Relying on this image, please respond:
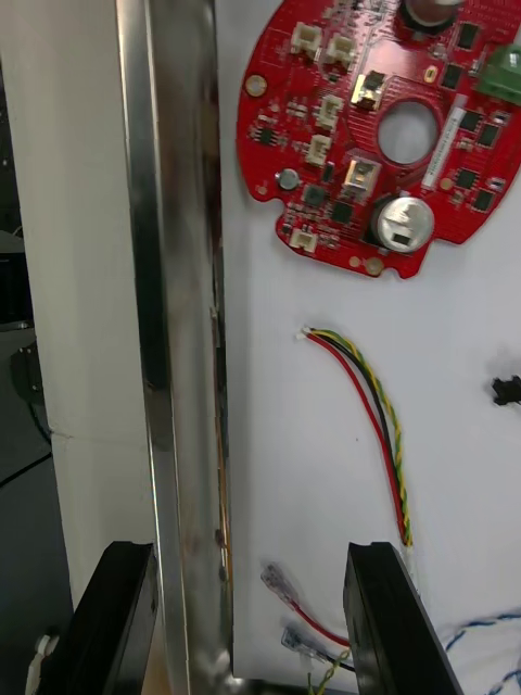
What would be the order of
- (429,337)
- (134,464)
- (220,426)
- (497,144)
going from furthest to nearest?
(134,464)
(220,426)
(429,337)
(497,144)

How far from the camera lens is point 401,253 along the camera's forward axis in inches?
5.65

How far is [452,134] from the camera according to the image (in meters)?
0.13

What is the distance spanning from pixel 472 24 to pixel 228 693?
0.29m

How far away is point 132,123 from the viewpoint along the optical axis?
0.13 meters

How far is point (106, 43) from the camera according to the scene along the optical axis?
15.3 cm

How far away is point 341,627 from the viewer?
196mm

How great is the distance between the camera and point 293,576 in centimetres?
19.5

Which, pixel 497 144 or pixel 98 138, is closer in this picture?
pixel 497 144

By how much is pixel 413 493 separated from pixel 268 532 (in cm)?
6.5

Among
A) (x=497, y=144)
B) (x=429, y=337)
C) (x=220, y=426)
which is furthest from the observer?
(x=220, y=426)

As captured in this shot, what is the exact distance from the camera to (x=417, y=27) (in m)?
0.12

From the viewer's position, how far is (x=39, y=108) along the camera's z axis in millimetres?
166

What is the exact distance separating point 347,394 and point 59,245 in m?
0.13

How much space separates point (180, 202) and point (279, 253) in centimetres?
4.0

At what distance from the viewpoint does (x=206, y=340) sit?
16.0cm

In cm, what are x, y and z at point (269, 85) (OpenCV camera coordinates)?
(0.6, -8.1, 13.2)

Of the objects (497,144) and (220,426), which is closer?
(497,144)

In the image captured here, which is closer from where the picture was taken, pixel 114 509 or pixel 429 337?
pixel 429 337

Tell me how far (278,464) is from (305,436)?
1.8cm

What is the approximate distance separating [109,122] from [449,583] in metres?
0.23

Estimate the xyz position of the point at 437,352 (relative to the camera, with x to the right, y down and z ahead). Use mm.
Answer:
(67, 2, 154)

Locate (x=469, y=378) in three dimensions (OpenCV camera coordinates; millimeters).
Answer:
(79, 11, 154)
